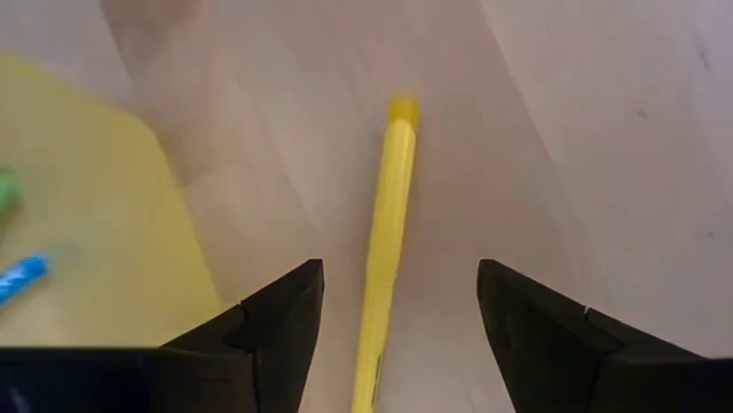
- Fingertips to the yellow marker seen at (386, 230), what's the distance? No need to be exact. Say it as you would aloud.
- three centimetres
